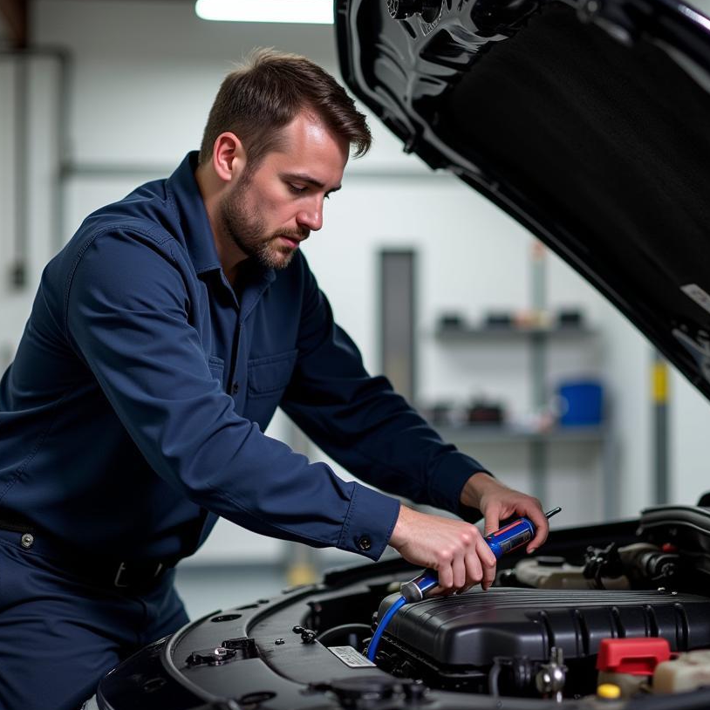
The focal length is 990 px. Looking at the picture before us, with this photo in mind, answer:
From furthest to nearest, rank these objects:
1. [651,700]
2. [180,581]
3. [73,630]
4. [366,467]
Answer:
[180,581]
[366,467]
[73,630]
[651,700]

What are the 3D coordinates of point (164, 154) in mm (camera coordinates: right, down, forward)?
(-1280, -1344, 6721)

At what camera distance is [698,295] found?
1.68 metres

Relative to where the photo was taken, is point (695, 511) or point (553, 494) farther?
point (553, 494)

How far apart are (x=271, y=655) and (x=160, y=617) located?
527mm

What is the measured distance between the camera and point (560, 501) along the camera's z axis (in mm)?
6879

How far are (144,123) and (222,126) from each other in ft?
17.4

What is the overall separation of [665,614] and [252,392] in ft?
2.78

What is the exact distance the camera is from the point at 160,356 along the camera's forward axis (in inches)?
52.2

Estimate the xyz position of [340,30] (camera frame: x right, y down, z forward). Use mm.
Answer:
(-24, -546, 1682)

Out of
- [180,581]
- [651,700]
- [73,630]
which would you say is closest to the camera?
[651,700]

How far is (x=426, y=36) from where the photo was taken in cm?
153

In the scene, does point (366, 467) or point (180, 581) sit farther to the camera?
point (180, 581)

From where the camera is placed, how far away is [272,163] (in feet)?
5.20

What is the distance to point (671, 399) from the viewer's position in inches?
226

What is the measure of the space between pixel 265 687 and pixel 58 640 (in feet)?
1.82

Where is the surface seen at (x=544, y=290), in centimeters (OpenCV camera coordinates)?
(135, -46, 698)

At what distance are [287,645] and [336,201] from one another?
18.6ft

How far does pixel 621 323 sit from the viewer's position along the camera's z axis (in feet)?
21.6

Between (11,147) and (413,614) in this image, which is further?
(11,147)

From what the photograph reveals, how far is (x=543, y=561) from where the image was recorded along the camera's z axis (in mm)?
1791

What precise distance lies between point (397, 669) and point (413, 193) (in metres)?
5.76

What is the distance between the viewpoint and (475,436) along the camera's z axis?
6341mm
